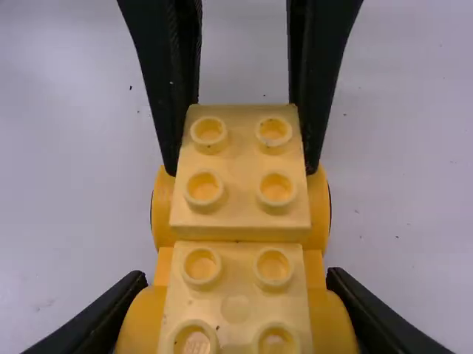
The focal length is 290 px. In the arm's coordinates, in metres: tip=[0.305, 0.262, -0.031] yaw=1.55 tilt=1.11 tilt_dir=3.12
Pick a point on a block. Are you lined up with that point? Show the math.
Block: pixel (237, 296)
Spot straight below the gripper: (239, 286)
Offset right in the picture ≈ 0.000 m
Offset up in the picture ≈ -0.012 m
Picture right, in the arm's axes = (cos(yaw), sin(yaw)) = (cos(1.55), sin(1.55)) = (0.021, 1.000)
Picture up, in the arm's axes = (-sin(yaw), cos(yaw)) = (-1.000, 0.021)
Move = offset right * picture right + offset up * picture up = 0.000 * (0.021, 1.000) + (-0.012) * (-1.000, 0.021) = (0.012, 0.000) m
New position = tip + move = (0.305, 0.262) + (0.012, 0.000) = (0.317, 0.262) m
Distance to move = sqrt(0.012^2 + 0.000^2) = 0.012 m
Lined up (within 0.02 m)? 0.012 < 0.02, so yes
